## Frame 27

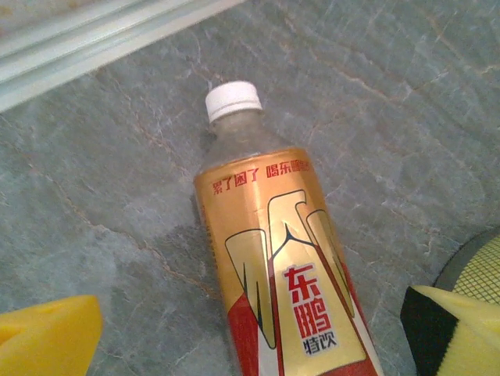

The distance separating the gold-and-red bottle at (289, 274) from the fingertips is 4.3 cm.
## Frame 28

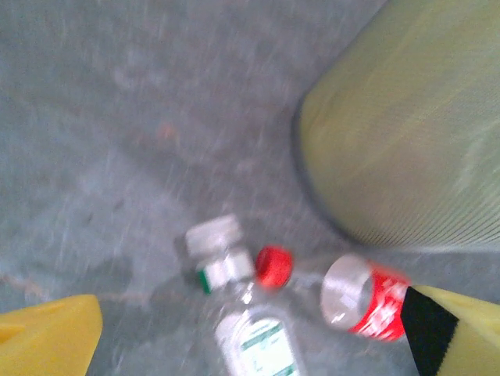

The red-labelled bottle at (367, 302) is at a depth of 23.1 cm.
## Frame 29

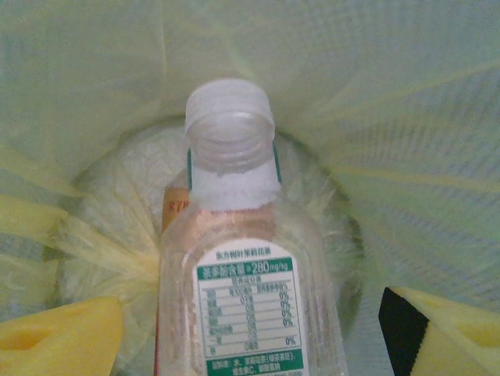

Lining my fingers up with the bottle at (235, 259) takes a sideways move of 0.5 cm left.
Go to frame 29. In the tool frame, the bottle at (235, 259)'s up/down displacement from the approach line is 1.0 cm up.
